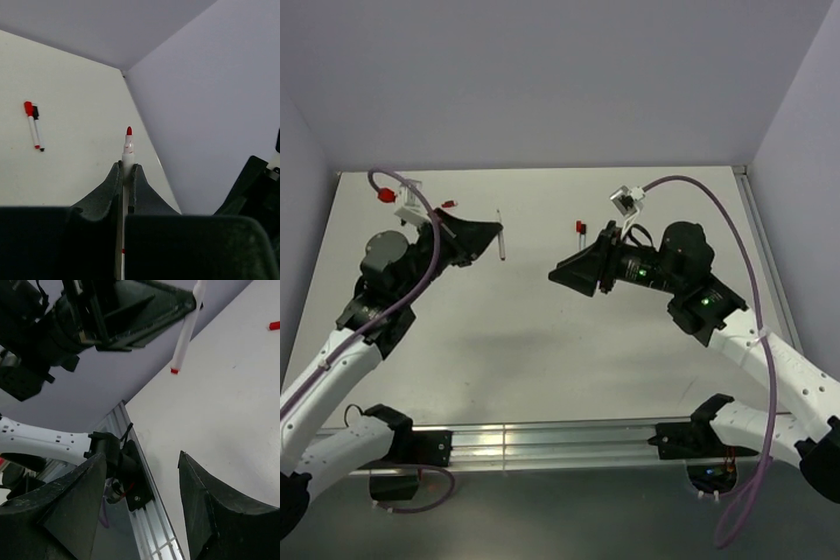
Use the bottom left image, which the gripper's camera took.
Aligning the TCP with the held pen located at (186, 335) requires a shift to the right.
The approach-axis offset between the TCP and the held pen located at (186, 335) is 0.105m.
